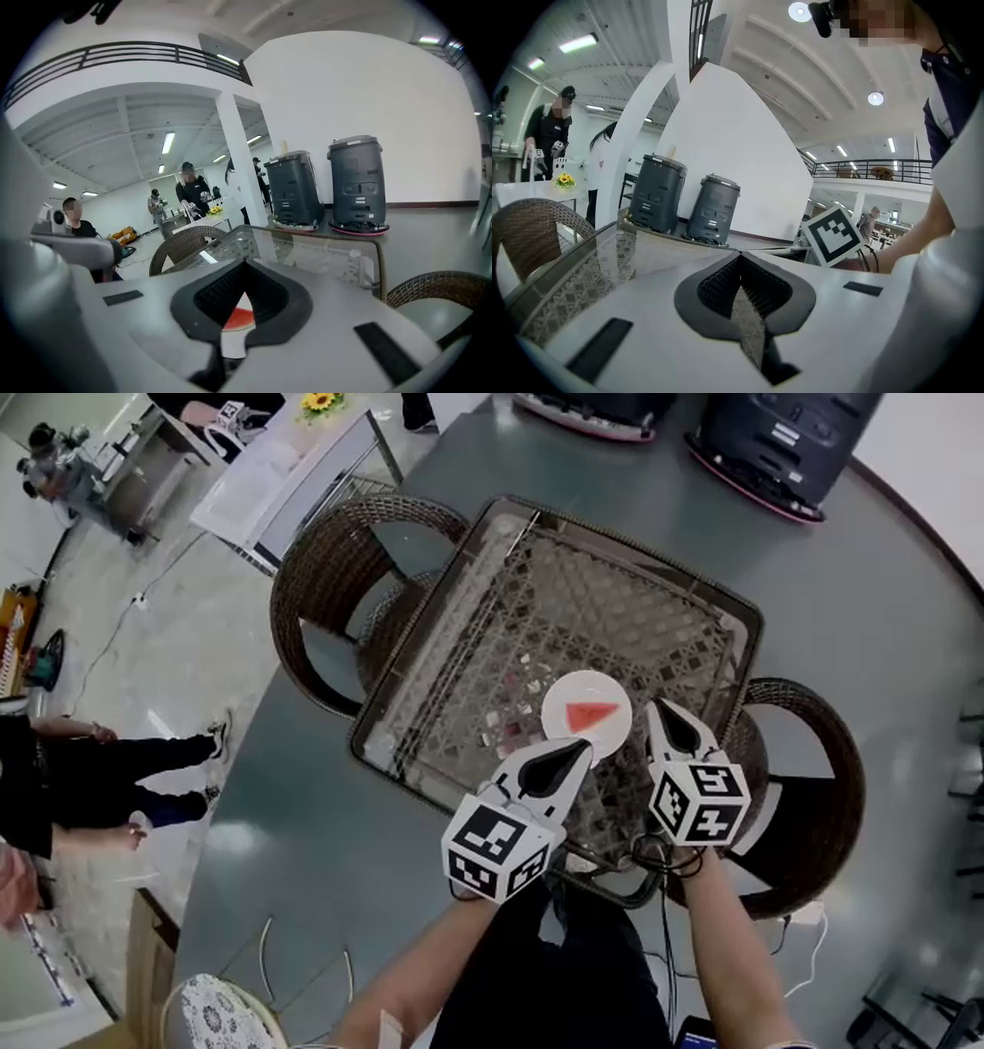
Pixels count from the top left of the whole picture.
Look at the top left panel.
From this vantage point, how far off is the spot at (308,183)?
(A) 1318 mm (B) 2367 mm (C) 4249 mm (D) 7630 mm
A
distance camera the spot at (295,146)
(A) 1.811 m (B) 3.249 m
A
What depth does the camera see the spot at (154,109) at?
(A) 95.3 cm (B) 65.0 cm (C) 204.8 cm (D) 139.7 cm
D
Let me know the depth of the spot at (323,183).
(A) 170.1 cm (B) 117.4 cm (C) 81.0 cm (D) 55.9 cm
A
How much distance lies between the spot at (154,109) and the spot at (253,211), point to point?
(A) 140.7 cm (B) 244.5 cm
B
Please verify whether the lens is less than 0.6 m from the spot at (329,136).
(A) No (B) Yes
A
